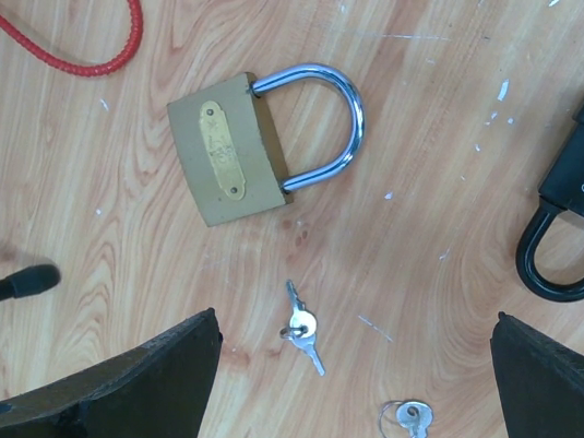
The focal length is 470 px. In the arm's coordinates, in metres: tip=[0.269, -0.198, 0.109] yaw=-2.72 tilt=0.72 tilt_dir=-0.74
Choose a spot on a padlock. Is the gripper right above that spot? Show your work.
Padlock: pixel (227, 144)
Spot straight below the gripper: (419, 259)
Offset right in the picture ≈ -0.095 m
Offset up in the picture ≈ 0.056 m
Picture right, in the arm's axes = (cos(yaw), sin(yaw)) = (cos(-2.72), sin(-2.72)) = (-0.912, -0.409)
Picture up, in the arm's axes = (-sin(yaw), cos(yaw)) = (0.409, -0.912)
Move = offset right · picture right + offset up · picture up = -0.095 · (-0.912, -0.409) + 0.056 · (0.409, -0.912) = (0.110, -0.012) m
Target = tip + move = (0.269, -0.198) + (0.110, -0.012) = (0.379, -0.210) m
Distance to move = √(0.110² + (-0.012)²) = 0.111 m
Lined up (within 0.02 m)? 0.111 ≥ 0.02, so no
